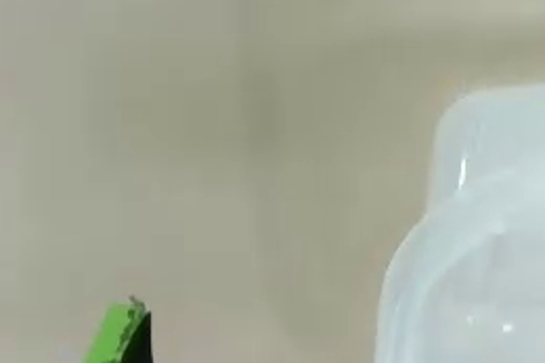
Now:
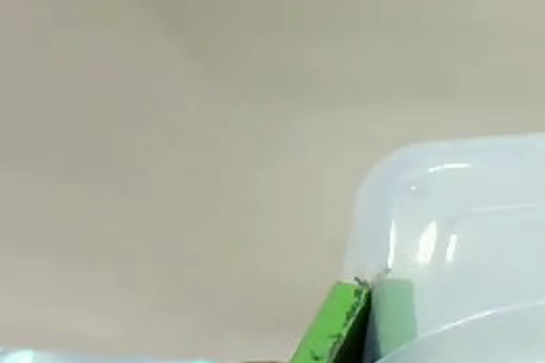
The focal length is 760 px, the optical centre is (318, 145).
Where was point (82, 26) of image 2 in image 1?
[324, 59]
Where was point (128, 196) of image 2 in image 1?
[387, 274]
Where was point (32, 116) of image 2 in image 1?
[258, 183]
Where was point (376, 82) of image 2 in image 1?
out of view
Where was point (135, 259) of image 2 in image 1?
[392, 349]
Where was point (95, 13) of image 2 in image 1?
[340, 41]
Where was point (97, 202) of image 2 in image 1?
[345, 284]
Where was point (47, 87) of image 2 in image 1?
[277, 143]
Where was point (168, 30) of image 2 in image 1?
[441, 56]
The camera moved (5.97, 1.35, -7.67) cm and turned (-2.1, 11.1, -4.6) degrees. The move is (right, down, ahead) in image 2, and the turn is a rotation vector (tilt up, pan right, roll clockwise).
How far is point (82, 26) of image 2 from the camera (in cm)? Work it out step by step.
Same point in image 1: (324, 59)
Lens distortion: too large to triangulate
Depth: about 31.7 cm
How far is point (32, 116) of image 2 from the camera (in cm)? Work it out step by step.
Same point in image 1: (258, 183)
Lens distortion: too large to triangulate
Depth: about 33.6 cm
